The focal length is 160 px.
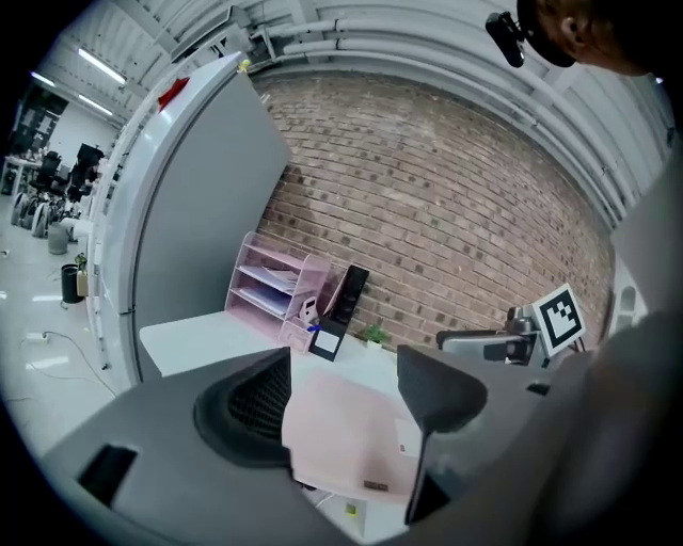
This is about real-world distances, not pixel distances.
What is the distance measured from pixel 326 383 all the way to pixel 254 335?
0.248 metres

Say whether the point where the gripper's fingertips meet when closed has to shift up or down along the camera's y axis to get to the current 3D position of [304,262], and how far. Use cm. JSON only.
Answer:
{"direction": "up", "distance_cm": 7.2}

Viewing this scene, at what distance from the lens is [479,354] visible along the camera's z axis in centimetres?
14.1

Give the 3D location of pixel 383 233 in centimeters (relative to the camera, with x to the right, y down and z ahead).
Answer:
(18.7, -16.8, 71.6)

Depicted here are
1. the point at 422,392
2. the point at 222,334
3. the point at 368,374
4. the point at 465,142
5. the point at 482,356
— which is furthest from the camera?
the point at 465,142

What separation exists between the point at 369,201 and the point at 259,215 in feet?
1.746

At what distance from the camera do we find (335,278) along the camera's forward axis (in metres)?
0.738

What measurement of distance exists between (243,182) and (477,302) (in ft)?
3.825

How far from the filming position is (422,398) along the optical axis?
63 mm

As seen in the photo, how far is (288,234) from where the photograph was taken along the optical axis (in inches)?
30.57

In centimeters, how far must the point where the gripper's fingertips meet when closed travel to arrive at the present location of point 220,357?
35.7

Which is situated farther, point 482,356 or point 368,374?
point 368,374

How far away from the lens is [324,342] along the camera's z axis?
1.500 feet

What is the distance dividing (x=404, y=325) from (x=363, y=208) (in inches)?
22.89

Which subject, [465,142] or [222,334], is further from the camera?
[465,142]

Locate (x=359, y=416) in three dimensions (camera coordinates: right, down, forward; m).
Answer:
(0.035, 0.315, 0.273)

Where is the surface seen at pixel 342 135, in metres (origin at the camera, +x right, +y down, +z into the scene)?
(-0.005, -0.757, 0.757)

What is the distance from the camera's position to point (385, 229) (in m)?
0.715

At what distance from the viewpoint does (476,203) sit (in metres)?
0.653

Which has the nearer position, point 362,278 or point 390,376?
point 390,376

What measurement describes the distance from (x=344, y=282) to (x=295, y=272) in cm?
23.2

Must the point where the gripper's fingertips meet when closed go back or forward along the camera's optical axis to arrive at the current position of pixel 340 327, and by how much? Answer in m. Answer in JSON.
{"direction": "forward", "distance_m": 0.343}

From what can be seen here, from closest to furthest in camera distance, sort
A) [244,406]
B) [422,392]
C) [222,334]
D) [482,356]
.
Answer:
1. [244,406]
2. [422,392]
3. [482,356]
4. [222,334]

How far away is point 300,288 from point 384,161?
74.6cm

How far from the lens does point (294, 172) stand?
78.6cm

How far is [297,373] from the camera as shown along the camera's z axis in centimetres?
34.8

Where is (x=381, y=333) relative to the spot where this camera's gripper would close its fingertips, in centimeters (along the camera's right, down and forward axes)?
(15.7, 21.9, 54.1)
